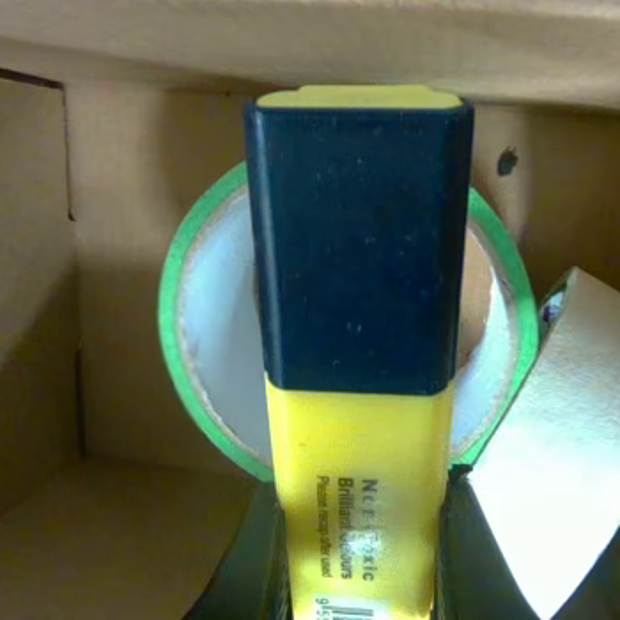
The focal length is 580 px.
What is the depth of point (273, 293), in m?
0.067
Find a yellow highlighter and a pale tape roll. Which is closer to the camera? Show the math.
Yellow highlighter: pixel (358, 149), depth ≈ 6.0 cm
Pale tape roll: pixel (208, 300), depth ≈ 14.4 cm
Compare the depths: 6.0 < 14.4
Closer: yellow highlighter
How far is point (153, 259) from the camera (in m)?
0.193
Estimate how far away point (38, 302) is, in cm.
18.4
